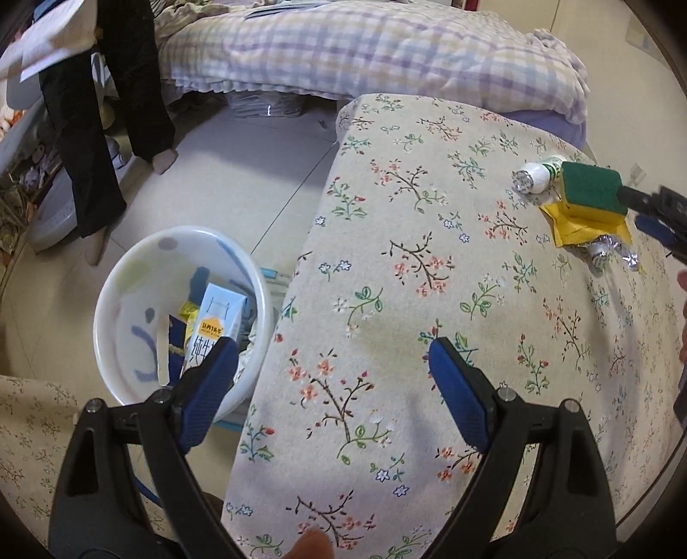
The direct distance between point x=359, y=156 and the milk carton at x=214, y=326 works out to 23 cm.
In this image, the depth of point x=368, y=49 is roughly 34 cm.
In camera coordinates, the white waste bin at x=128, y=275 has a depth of 21 cm.
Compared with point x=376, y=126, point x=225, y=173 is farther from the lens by 40 cm.
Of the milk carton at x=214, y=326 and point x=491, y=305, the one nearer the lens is point x=491, y=305.
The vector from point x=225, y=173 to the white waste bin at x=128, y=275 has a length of 55 cm.
